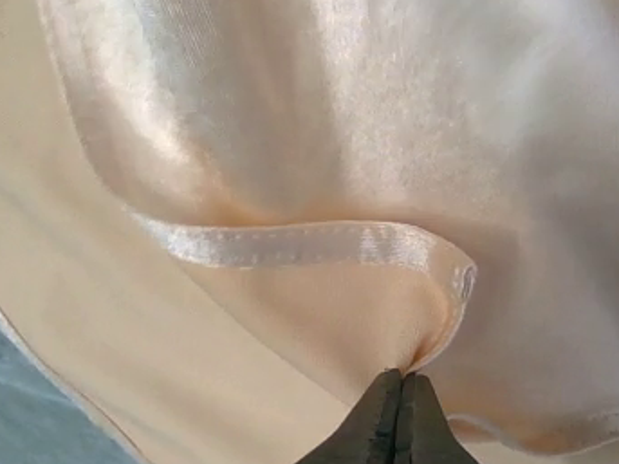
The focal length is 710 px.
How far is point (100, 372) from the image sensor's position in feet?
0.728

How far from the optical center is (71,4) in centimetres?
15.6

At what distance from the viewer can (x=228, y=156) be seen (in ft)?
0.515

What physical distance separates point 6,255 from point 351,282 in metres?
0.103

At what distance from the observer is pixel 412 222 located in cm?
15.4

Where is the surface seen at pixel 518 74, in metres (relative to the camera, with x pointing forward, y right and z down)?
(0.134, 0.040, -0.030)

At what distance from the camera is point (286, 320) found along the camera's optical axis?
0.167 metres

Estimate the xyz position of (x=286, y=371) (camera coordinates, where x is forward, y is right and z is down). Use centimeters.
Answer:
(19.8, -0.6, 3.9)

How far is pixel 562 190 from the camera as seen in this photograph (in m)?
0.141

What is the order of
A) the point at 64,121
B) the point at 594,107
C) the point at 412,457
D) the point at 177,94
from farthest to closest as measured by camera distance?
1. the point at 64,121
2. the point at 177,94
3. the point at 594,107
4. the point at 412,457

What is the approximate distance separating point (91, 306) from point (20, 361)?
0.132 ft

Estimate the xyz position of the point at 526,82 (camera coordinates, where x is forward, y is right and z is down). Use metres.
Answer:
(0.134, 0.041, -0.029)

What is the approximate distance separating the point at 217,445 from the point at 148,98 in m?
0.114

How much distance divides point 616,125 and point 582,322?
0.047 m

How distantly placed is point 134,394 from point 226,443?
0.031m

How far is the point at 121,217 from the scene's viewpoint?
190mm

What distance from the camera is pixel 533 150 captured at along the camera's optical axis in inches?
5.48

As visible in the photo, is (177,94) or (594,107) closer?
(594,107)

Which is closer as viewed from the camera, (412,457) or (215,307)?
(412,457)

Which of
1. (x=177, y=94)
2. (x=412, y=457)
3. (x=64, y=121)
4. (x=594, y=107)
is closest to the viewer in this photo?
(x=412, y=457)

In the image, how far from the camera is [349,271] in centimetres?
16.1

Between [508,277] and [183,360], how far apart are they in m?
0.101

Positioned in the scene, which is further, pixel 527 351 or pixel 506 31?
pixel 527 351
